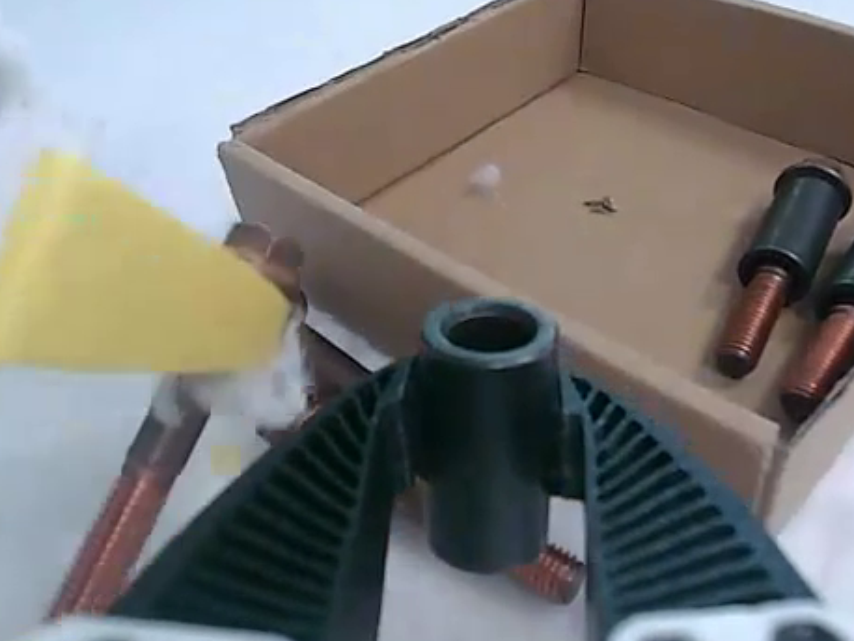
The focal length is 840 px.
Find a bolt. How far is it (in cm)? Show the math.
Position in the image: (776, 271)
Edge pixels: (746, 254), (809, 285)
Apparent span = √((809 − 746)² + (285 − 254)²) = 70 px
True span ≈ 1.9 cm
Distance from the camera = focal length × true span / apparent span = 840 × 1.9 / 70 = 22.8 cm
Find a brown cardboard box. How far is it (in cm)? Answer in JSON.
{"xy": [647, 90], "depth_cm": 33.2}
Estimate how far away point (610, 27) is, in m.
0.326
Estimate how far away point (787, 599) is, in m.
0.083
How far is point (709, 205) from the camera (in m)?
0.280
